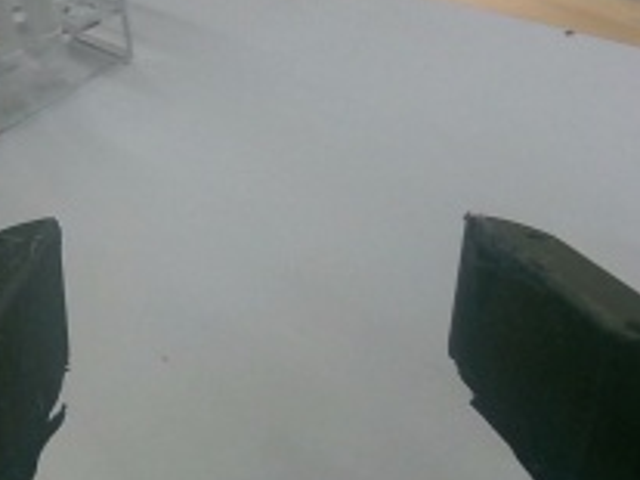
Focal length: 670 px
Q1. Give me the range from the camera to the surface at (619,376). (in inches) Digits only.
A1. 3.0

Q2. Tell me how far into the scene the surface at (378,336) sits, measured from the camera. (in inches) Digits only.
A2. 9.0

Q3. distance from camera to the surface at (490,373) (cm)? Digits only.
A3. 9.8

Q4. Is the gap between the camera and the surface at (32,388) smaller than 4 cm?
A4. Nope.

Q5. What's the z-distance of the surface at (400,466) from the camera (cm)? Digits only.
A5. 19.5

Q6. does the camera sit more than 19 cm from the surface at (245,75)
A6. Yep.

